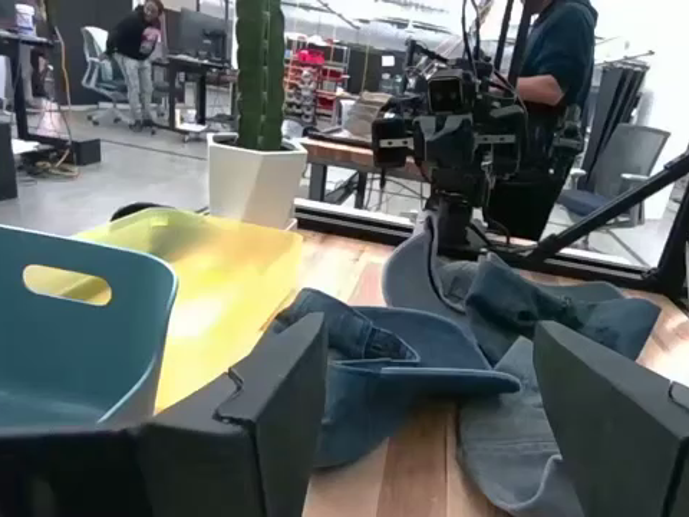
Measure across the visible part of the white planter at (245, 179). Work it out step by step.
True size ≈ 12.1 cm
Edge pixels: (209, 175), (297, 186)
Size in the image = √((297 − 209)² + (186 − 175)²) = 89 px
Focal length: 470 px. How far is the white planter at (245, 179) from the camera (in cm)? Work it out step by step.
Distance from the camera = focal length × true size / size in the image = 470 × 12.1 / 89 = 63.9 cm
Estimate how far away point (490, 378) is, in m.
0.346
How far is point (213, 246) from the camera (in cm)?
58.4
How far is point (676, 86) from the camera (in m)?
4.224
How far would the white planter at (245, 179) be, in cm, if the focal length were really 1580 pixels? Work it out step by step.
Distance from the camera = focal length × true size / size in the image = 1580 × 12.1 / 89 = 214.8 cm
